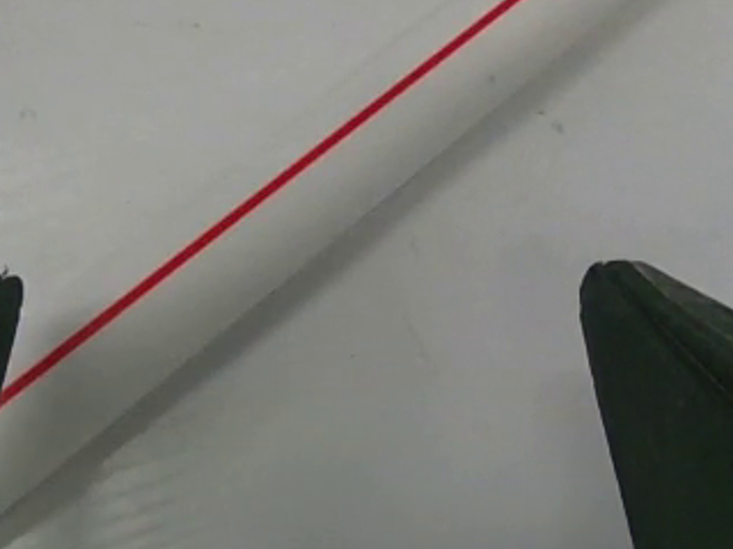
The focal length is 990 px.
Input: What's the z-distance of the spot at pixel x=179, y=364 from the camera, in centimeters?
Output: 18.6cm
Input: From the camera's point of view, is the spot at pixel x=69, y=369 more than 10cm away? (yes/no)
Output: yes
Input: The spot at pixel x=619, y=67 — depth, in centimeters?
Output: 23.7cm
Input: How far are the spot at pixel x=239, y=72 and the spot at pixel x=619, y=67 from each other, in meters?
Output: 0.091m
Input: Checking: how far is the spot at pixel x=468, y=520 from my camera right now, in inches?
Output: 7.9in
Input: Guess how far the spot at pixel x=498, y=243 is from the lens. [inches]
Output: 8.6in
